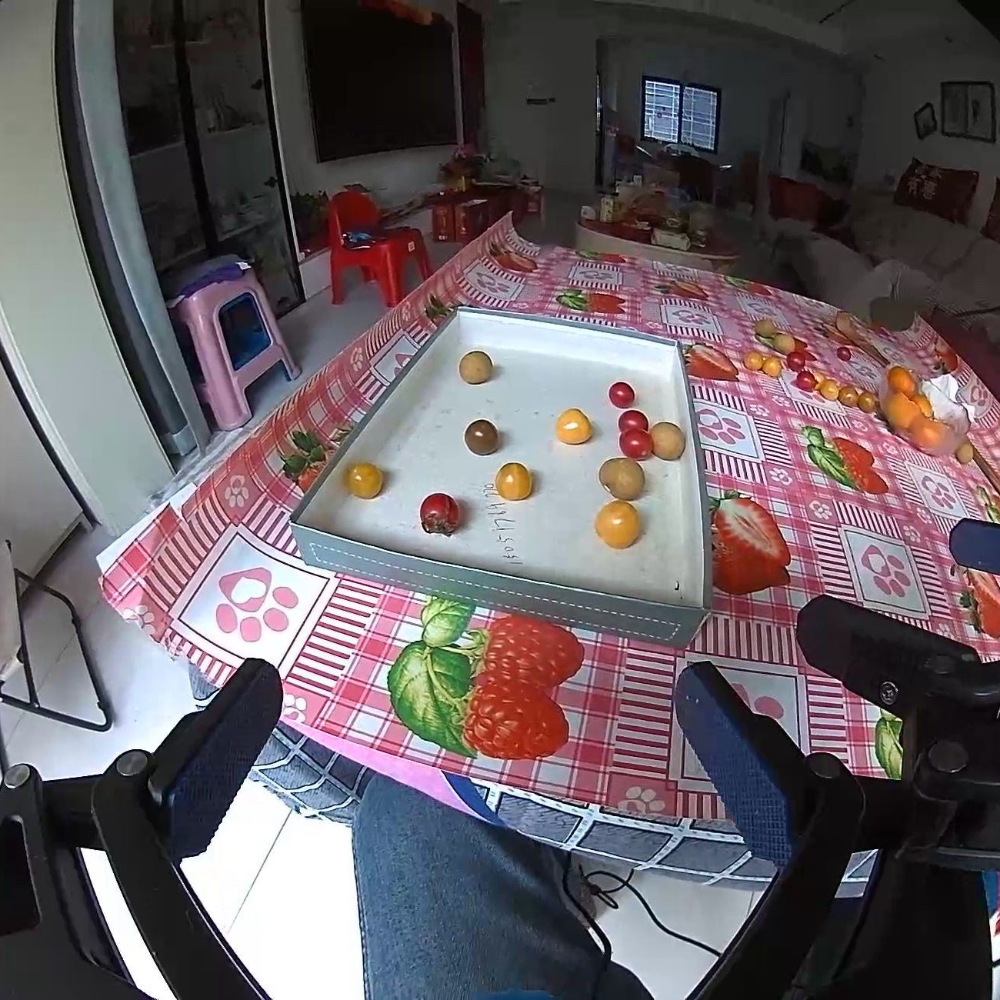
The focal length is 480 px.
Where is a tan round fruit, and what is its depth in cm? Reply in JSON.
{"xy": [623, 477], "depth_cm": 26.5}
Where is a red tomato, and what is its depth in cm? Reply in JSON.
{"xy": [631, 421], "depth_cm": 31.0}
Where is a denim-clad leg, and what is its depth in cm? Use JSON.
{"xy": [465, 911], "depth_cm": 21.3}
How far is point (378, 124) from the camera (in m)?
2.061
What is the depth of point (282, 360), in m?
1.456
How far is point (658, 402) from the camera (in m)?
0.359
